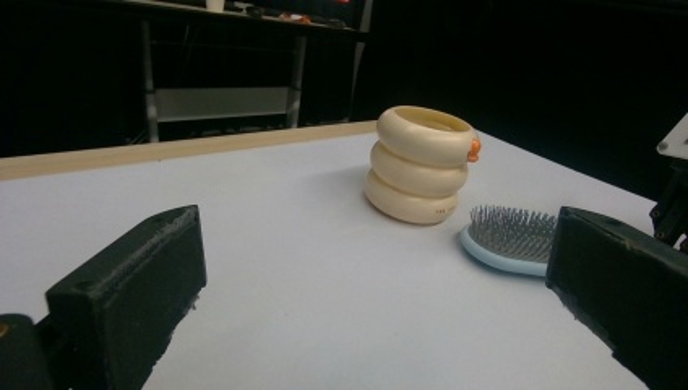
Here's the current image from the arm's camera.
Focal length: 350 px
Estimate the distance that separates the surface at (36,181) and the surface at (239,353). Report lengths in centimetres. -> 26.6 centimetres
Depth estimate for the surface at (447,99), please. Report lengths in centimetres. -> 158.4 centimetres
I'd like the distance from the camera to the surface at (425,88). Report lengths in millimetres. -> 1615 millimetres
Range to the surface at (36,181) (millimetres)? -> 317 millimetres
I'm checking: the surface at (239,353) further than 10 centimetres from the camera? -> Yes
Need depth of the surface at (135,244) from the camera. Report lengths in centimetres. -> 6.6 centimetres
